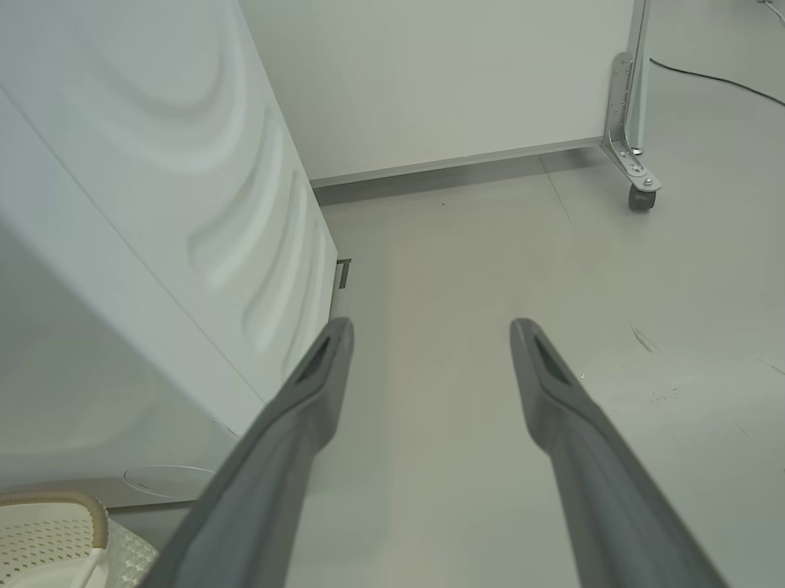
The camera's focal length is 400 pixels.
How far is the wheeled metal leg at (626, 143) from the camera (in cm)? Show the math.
Real span ≈ 25.7 cm
Edges: (612, 76), (640, 209)
Span in the image = √((640 − 612)² + (209 − 76)²) = 136 px
Distance = focal length × real span / span in the image = 400 × 25.7 / 136 = 75.6 cm
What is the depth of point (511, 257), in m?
0.739
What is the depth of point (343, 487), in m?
0.502
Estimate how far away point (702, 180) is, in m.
0.807
